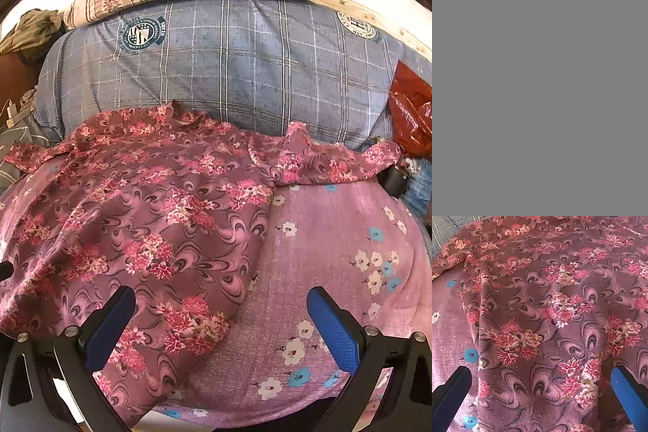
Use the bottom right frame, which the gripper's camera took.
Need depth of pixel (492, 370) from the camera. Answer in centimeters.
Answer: 15.7 centimeters
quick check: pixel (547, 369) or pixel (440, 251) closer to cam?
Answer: Pixel (547, 369)
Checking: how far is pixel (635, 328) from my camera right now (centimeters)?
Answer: 16.5 centimeters
